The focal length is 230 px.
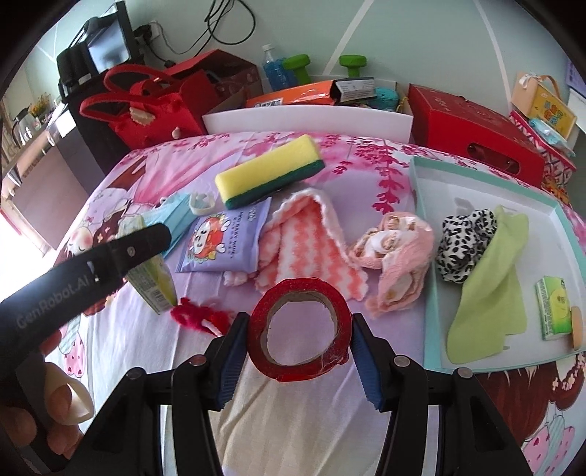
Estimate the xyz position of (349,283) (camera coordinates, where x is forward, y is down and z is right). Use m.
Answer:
(0.176, 0.020, 0.042)

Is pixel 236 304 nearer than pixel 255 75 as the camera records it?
Yes

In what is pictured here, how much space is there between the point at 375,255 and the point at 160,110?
515 mm

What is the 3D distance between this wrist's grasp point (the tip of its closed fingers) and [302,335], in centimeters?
3.7

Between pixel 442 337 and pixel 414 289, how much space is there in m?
0.05

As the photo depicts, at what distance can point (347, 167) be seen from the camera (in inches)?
10.40

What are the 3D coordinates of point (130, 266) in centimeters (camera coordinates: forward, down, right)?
(9.5, 0.4, -8.7)

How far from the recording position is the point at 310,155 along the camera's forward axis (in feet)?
0.55

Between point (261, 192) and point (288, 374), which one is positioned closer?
point (288, 374)

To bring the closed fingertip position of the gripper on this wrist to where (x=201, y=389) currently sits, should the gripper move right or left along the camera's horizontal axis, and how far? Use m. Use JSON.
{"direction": "left", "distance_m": 0.034}

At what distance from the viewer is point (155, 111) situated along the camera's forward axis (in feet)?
1.13

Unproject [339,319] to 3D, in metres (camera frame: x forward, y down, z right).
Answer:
(0.108, 0.030, 0.021)

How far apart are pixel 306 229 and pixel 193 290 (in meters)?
0.12

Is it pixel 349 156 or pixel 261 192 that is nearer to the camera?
pixel 261 192

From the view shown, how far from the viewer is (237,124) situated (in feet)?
1.24

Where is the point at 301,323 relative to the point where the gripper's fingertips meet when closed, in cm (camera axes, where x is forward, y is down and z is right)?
(3.6, 1.3, 0.2)

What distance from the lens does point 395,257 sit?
134 mm

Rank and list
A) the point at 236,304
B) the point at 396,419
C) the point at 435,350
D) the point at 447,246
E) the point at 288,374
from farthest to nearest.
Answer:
the point at 236,304 → the point at 447,246 → the point at 435,350 → the point at 288,374 → the point at 396,419

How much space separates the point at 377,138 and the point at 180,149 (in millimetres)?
370

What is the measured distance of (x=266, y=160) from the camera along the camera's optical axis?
0.17 meters

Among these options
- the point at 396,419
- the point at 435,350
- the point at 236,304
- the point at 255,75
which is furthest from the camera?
the point at 255,75

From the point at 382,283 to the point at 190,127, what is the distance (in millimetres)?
489

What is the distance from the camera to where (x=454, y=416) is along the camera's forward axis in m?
0.05

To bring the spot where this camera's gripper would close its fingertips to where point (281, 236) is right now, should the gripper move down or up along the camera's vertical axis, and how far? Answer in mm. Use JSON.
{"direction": "up", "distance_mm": 54}

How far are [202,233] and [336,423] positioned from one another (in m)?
0.19

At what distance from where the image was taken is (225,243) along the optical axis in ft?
0.59

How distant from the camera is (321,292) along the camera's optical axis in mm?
117
